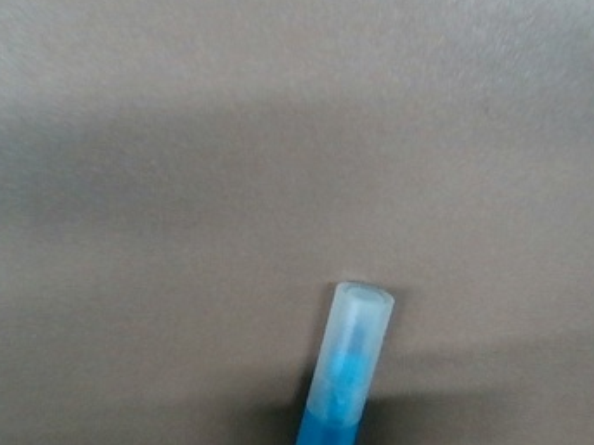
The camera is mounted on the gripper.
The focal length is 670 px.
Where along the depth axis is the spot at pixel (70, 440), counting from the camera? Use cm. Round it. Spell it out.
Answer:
Nineteen centimetres.
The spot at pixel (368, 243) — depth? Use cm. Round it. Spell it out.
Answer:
Eighteen centimetres.
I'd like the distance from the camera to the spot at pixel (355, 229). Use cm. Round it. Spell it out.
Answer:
Seventeen centimetres.
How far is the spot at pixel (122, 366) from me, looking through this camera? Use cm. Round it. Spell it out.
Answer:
Nineteen centimetres.
